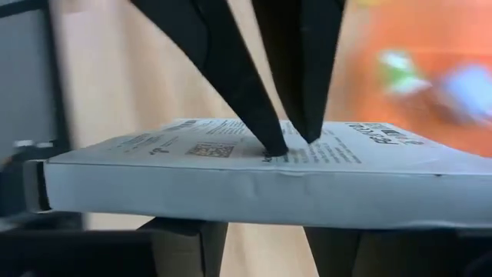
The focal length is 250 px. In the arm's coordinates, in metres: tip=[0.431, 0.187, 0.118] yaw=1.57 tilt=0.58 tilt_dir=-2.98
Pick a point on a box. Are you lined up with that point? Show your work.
Box: at (374, 178)
Where the gripper would land: (269, 181)
Offset right in the picture: about 0.023 m
Offset up in the picture: about -0.002 m
Picture right, in the arm's axes = (cos(yaw), sin(yaw)) = (cos(1.57), sin(1.57)) = (0.001, 1.000)
Picture up, in the arm's axes = (-sin(yaw), cos(yaw)) = (-1.000, 0.001)
Move = offset right * picture right + offset up * picture up = 0.023 * (0.001, 1.000) + (-0.002) * (-1.000, 0.001) = (0.002, 0.023) m
Goal = tip + move = (0.431, 0.187) + (0.002, 0.023) = (0.433, 0.210) m
Length of the move = sqrt(0.002^2 + 0.023^2) = 0.023 m
Lined up (within 0.02 m)? 0.023 >= 0.02, so no
